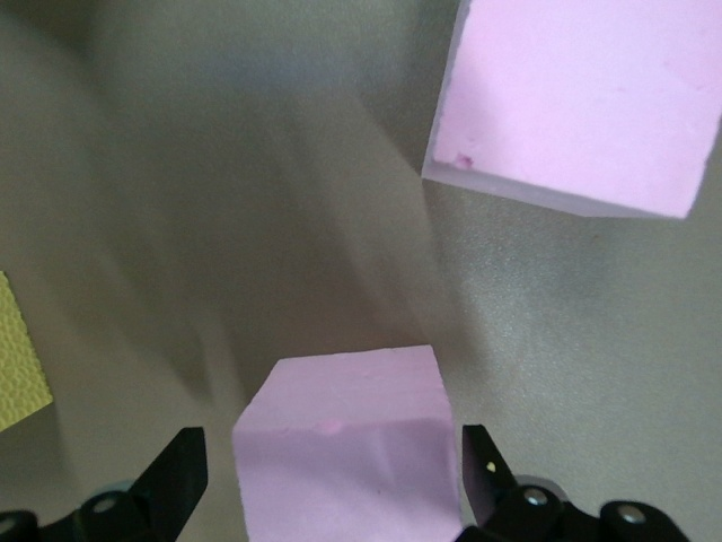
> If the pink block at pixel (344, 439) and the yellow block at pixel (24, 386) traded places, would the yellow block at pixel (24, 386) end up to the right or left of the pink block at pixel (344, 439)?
right
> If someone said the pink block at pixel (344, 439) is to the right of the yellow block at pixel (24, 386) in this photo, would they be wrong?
no
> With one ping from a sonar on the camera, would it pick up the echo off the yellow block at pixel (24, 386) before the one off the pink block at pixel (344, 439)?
no
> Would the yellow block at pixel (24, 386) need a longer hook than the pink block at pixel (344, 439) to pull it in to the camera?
yes
